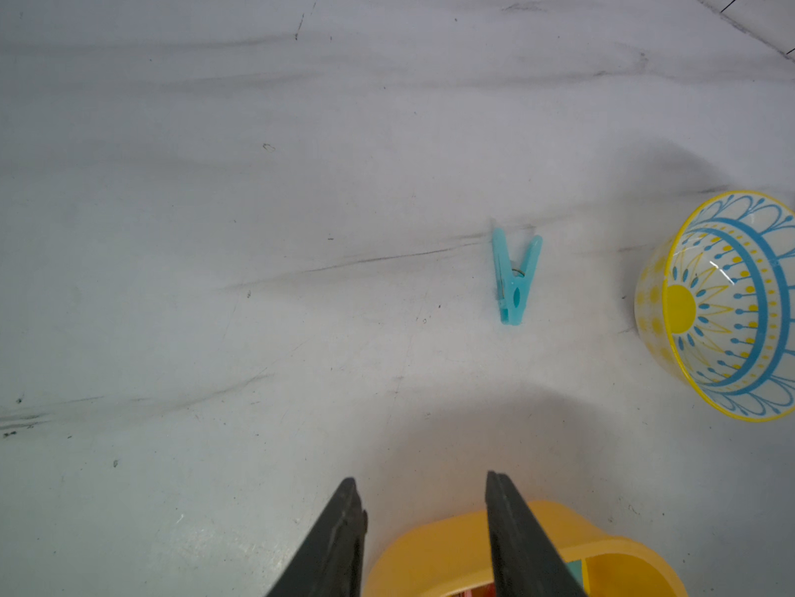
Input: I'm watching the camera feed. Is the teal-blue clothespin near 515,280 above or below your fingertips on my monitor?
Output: above
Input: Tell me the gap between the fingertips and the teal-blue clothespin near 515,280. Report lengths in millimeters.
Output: 144 mm
